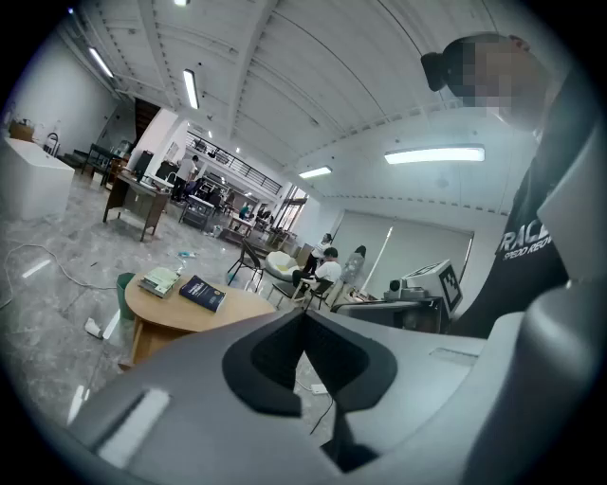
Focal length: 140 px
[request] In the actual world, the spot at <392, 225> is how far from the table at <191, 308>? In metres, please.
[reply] 3.92 m
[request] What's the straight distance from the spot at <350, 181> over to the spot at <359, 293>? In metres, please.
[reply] 2.81 m
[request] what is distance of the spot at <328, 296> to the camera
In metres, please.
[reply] 3.15 m
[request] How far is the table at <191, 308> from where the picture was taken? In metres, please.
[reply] 0.63 m
